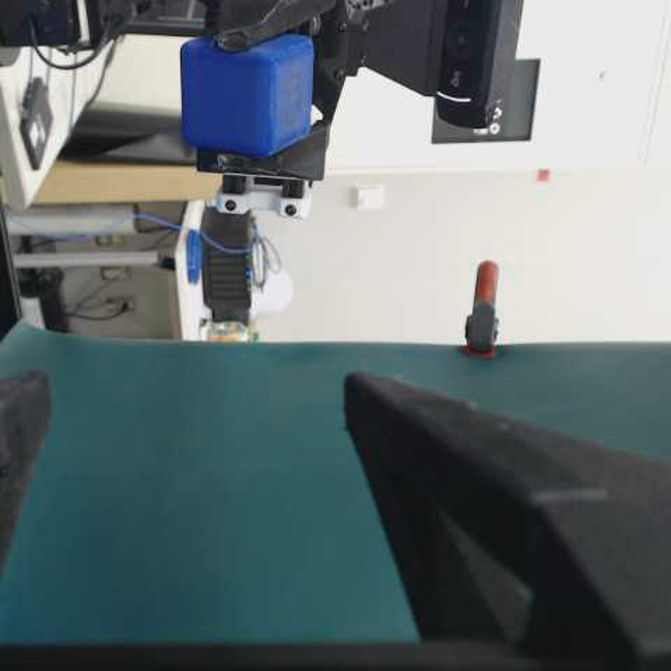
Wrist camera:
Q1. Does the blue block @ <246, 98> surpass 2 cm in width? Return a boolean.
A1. True

